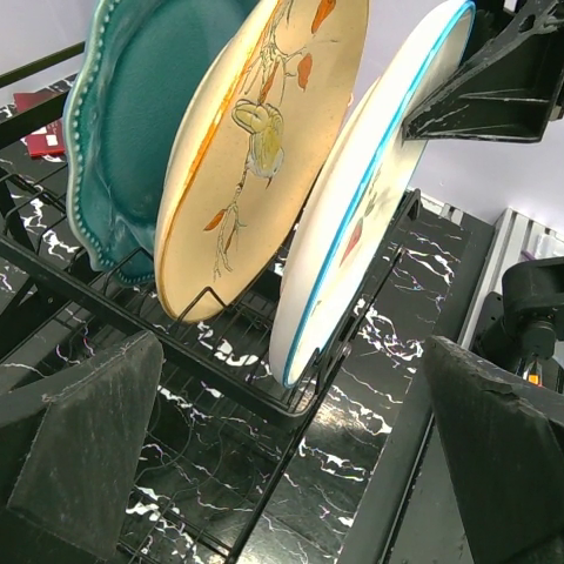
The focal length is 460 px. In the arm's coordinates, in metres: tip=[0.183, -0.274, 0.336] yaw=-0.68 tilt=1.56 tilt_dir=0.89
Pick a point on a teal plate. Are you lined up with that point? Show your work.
Teal plate: at (150, 49)
Going straight down, the gripper lands at: (225, 541)
Error right in the image ≈ -0.074 m
Error up in the image ≈ 0.136 m
Image right, in the arm's axes = (cos(yaw), sin(yaw)) = (cos(-0.68), sin(-0.68)) = (0.778, -0.629)
Image up, in the arm's axes = (-sin(yaw), cos(yaw)) = (0.629, 0.778)
Move = error right × image right + error up × image up = -0.074 × (0.778, -0.629) + 0.136 × (0.629, 0.778) = (0.028, 0.152) m
Goal = tip + move = (0.183, -0.274) + (0.028, 0.152) = (0.211, -0.122) m
Length of the move = √(0.028² + 0.152²) = 0.155 m
Lined up (within 0.02 m)? 0.155 ≥ 0.02, so no
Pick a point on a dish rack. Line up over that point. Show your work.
Dish rack: at (219, 414)
Going straight down, the gripper lands at: (225, 541)
Error right in the image ≈ -0.019 m
Error up in the image ≈ 0.114 m
Image right, in the arm's axes = (cos(yaw), sin(yaw)) = (cos(-0.68), sin(-0.68)) = (0.778, -0.629)
Image up, in the arm's axes = (-sin(yaw), cos(yaw)) = (0.629, 0.778)
Move = error right × image right + error up × image up = -0.019 × (0.778, -0.629) + 0.114 × (0.629, 0.778) = (0.057, 0.101) m
Goal = tip + move = (0.183, -0.274) + (0.057, 0.101) = (0.240, -0.173) m
Length of the move = √(0.057² + 0.101²) = 0.116 m
Lined up already (within 0.02 m)? 0.116 ≥ 0.02, so no
